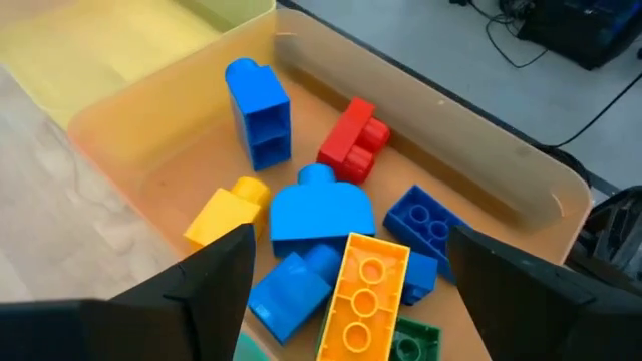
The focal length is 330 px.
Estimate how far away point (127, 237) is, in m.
0.22
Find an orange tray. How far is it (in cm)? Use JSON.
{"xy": [154, 135], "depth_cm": 23.8}
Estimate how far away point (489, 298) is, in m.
0.08
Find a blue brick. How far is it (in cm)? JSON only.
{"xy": [259, 96], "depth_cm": 21.0}
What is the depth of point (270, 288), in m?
0.18
